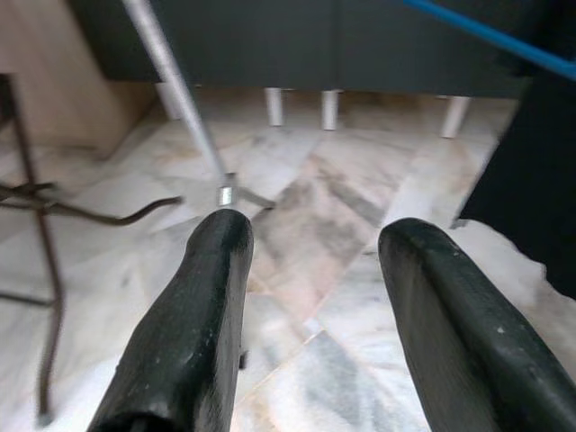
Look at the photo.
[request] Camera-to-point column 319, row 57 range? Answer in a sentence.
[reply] Point column 319, row 57 has a depth from the camera of 96.2 centimetres.
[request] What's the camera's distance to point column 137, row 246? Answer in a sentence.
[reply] Judging by eye, point column 137, row 246 is 98.0 centimetres from the camera.
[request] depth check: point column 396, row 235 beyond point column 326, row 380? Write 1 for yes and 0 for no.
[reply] 0
